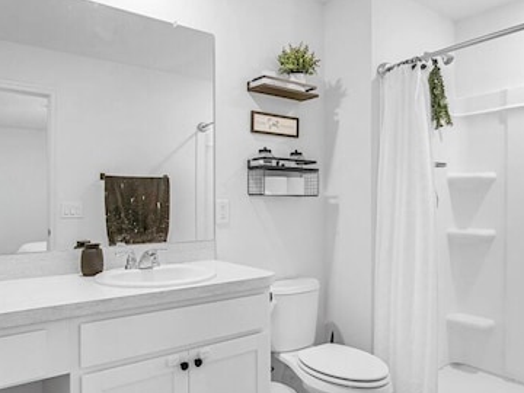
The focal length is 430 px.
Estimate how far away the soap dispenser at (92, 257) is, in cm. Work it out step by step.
Edges: (92, 242), (92, 276)
True size ≈ 14.2 cm
Size in the image = 276 − 242 = 34 px
Depth = focal length × true size ÷ size in the image = 430 × 14.2 ÷ 34 = 179.6 cm
